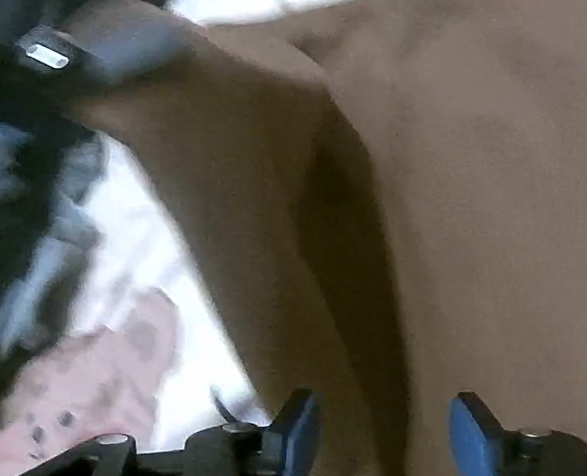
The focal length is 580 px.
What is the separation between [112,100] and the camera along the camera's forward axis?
16.8 cm

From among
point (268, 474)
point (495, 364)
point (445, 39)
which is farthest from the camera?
point (445, 39)

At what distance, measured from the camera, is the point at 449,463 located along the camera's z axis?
209 mm

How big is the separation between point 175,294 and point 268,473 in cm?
26.1

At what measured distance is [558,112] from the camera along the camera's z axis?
0.854 ft

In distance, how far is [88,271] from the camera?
0.397m

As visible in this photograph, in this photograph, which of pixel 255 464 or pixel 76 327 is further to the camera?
pixel 76 327

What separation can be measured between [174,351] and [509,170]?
203 millimetres

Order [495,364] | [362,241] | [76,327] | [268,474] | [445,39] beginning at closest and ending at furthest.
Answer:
[268,474] → [495,364] → [362,241] → [445,39] → [76,327]

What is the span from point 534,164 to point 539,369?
0.099 meters

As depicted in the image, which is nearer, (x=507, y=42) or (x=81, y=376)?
(x=507, y=42)

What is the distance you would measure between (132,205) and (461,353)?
26.2cm

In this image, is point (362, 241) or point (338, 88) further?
point (338, 88)

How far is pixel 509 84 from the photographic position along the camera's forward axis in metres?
0.284

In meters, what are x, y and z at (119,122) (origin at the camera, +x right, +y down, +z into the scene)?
(-0.053, -0.034, 0.167)

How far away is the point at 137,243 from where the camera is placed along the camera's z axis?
1.245ft

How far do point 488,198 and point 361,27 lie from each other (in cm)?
16.8

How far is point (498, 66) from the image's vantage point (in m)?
0.293

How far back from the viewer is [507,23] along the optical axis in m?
0.305

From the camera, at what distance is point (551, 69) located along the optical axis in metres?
0.274

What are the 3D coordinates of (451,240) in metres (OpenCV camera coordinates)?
(0.071, 0.001, 0.257)

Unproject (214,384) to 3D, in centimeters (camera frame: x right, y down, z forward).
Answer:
(-4.2, 7.5, 29.4)

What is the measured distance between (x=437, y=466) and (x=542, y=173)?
0.458 feet
